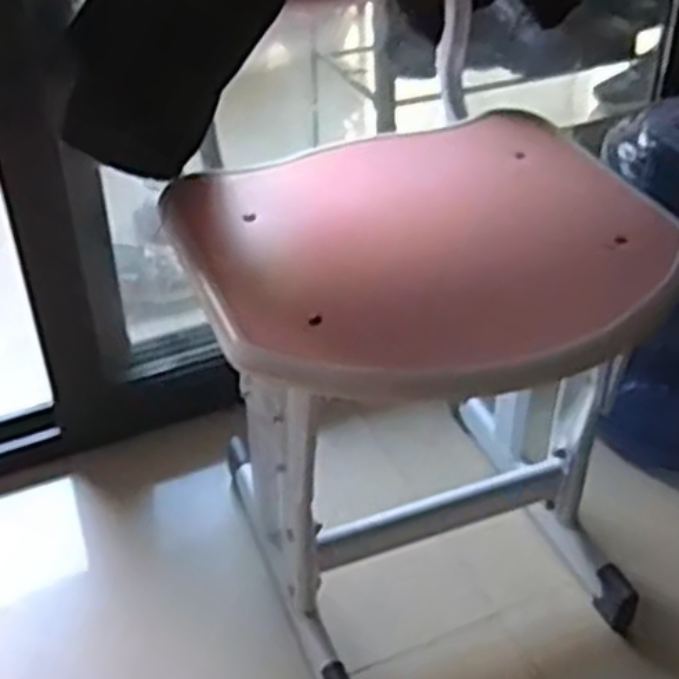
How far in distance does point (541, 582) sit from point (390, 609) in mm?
167

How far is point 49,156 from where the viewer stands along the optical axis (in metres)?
0.946

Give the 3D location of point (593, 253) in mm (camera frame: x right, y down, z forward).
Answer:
(206, -71, 803)

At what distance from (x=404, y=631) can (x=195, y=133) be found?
1.937 ft

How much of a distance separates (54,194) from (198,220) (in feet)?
0.749

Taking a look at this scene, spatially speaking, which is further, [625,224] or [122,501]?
[122,501]

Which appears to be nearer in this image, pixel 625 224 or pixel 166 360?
pixel 625 224

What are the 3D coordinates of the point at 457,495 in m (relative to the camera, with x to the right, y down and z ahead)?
(0.112, 0.149, 0.966)

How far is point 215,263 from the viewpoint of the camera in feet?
2.605

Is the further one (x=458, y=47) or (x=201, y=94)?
(x=458, y=47)

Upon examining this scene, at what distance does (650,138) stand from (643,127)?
1.6cm

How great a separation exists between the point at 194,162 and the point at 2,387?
159.2 centimetres

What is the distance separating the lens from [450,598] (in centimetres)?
108.8

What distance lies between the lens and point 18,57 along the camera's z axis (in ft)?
2.830

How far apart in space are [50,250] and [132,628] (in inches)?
17.29

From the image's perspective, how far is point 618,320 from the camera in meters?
0.738

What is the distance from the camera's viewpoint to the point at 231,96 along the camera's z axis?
1499 millimetres

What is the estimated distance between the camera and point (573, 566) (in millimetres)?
1043

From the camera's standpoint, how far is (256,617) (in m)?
1.099

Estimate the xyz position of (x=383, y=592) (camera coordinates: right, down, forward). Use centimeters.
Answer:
(4.7, 27.8, 111.0)

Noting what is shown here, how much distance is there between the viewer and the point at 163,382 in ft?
3.872

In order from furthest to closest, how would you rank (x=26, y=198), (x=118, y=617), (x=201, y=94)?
1. (x=118, y=617)
2. (x=26, y=198)
3. (x=201, y=94)

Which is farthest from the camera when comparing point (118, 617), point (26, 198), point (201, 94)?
point (118, 617)
